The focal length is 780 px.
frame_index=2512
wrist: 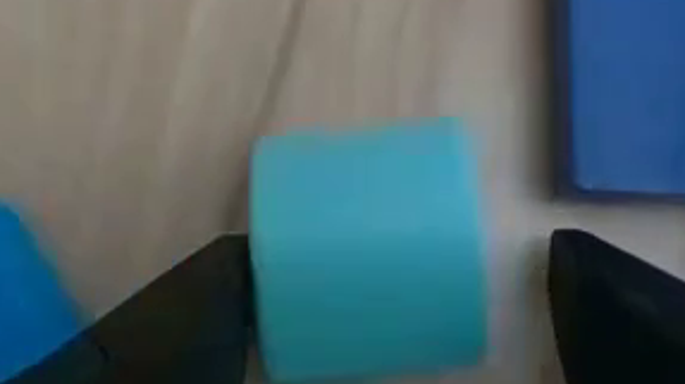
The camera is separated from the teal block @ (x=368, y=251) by 9.7 cm.
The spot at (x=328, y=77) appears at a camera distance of 11.9 cm.
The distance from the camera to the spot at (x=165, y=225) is 11.7 cm.
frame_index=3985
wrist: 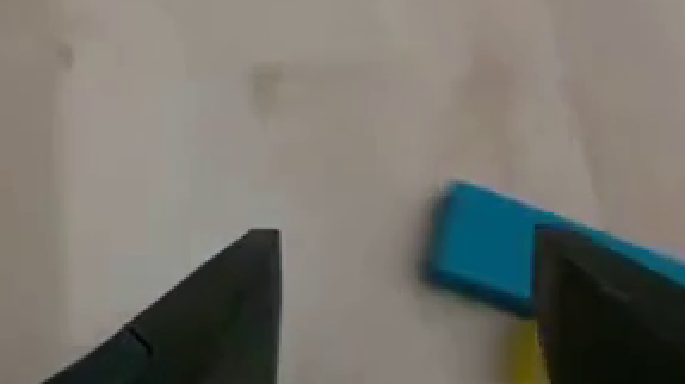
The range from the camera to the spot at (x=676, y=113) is 23.1 cm.
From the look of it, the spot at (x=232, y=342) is 7.9 cm from the camera.
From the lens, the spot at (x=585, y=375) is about 8.8 cm away.
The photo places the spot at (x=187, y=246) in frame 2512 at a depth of 11.7 cm.
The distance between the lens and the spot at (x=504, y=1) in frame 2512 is 12.0 cm.
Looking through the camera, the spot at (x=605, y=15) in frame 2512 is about 10.7 cm away.
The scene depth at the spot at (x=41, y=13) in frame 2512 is 12.4 cm.
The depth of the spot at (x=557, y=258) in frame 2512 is 10.5 cm.
